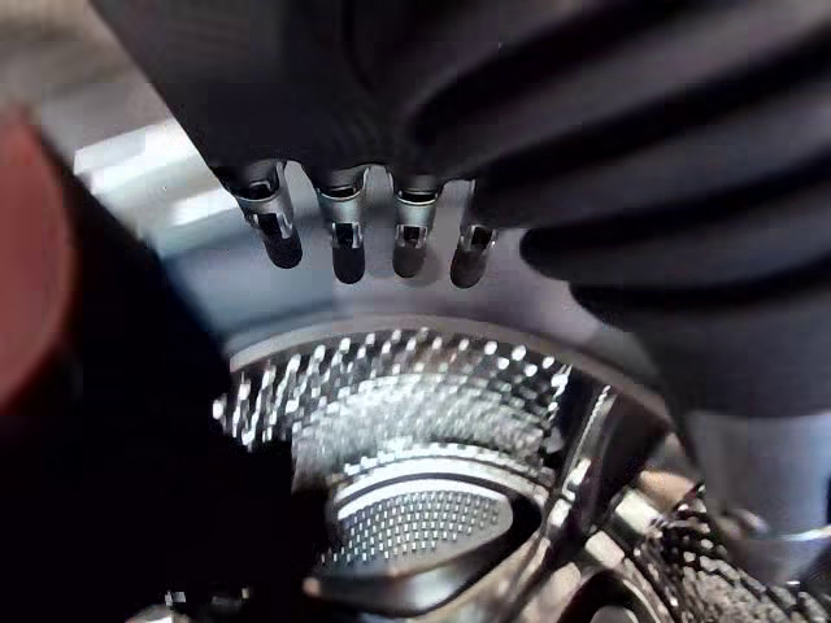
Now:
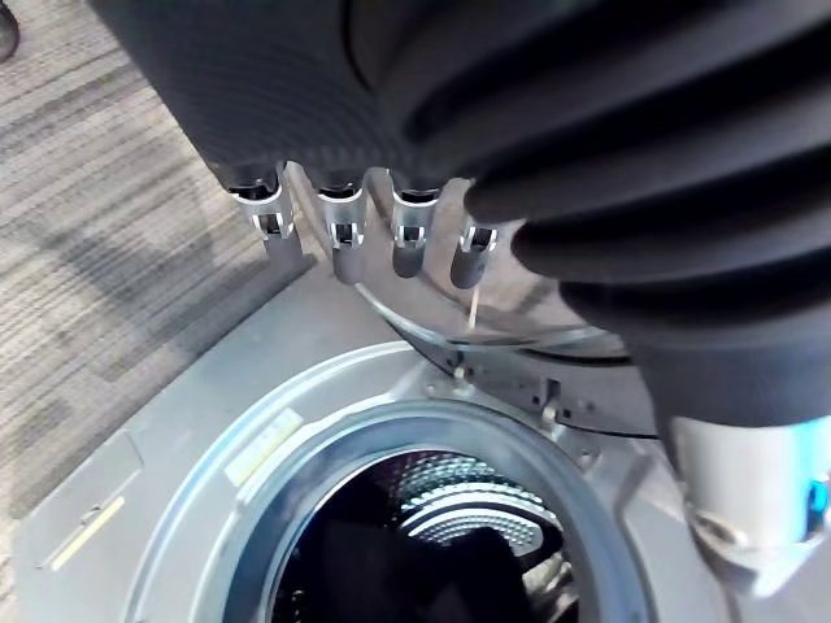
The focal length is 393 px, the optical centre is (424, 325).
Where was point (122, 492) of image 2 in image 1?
out of view
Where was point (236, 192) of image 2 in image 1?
on the gripper
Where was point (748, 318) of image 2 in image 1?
on the gripper
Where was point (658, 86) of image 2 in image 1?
on the gripper
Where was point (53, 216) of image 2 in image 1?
out of view
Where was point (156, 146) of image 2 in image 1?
out of view
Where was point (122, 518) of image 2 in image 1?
out of view
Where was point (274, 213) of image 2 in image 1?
on the gripper
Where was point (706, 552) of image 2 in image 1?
on the gripper
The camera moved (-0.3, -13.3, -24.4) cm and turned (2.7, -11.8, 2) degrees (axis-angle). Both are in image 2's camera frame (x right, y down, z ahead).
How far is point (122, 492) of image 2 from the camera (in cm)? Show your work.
Same point in image 1: out of view, so can't triangulate
Estimated depth: about 38.8 cm
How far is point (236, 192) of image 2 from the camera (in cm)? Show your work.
Same point in image 1: it moves with the camera, so can't triangulate
Estimated depth: about 12.5 cm
